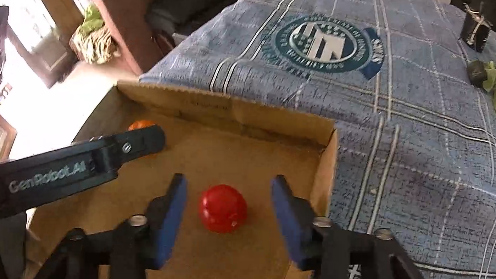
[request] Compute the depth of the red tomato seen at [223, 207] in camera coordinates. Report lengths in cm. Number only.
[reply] 12.2
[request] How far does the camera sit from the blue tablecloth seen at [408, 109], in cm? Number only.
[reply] 15.3
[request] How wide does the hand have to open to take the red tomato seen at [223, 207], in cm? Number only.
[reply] 3.0
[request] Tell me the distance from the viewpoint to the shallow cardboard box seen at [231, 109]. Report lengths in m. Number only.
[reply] 0.160
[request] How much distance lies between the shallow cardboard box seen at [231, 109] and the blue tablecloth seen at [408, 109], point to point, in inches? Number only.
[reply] 6.6
